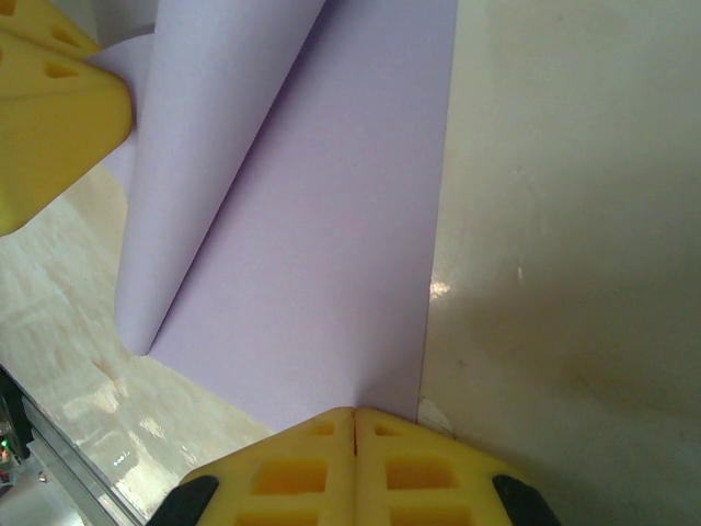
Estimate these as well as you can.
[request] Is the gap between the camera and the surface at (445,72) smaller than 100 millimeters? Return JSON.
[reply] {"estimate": true}
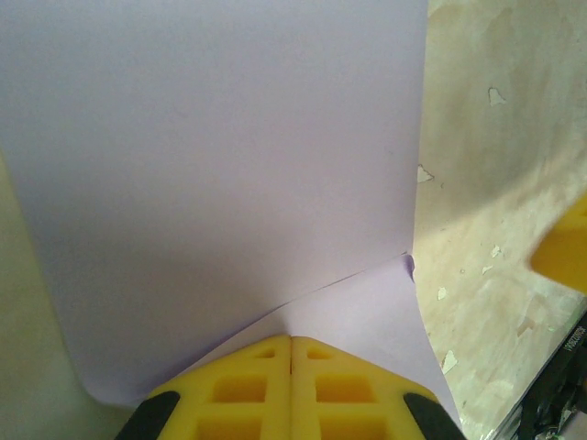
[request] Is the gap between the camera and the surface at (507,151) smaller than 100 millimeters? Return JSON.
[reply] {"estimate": false}
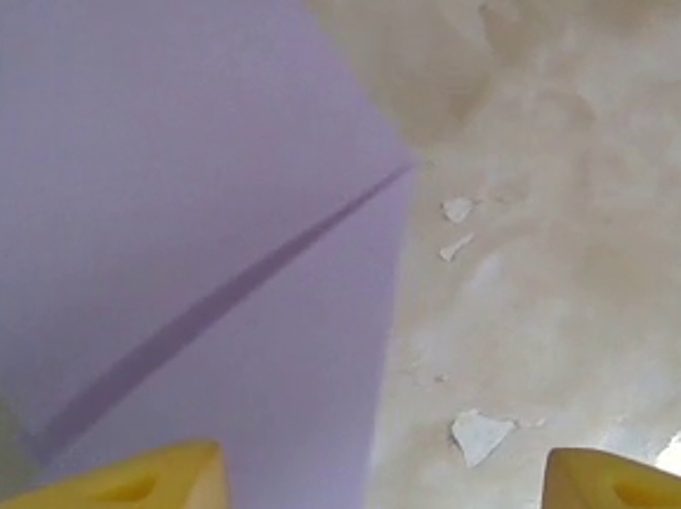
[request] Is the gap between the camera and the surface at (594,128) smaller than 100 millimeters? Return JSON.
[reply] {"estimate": false}
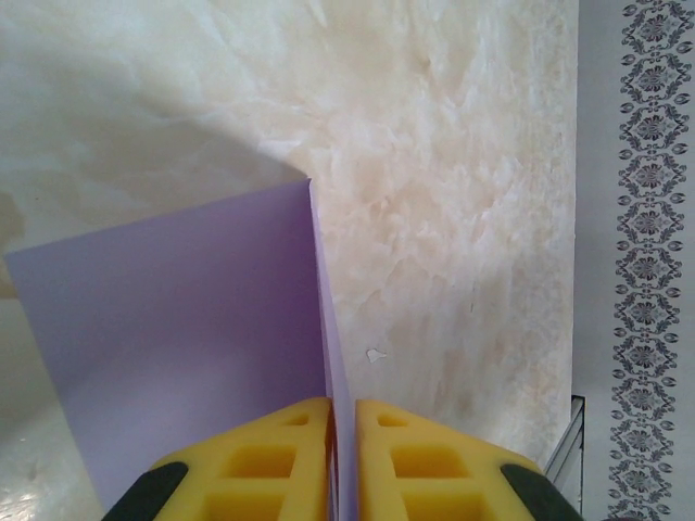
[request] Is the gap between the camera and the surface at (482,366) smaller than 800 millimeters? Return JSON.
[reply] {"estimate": true}
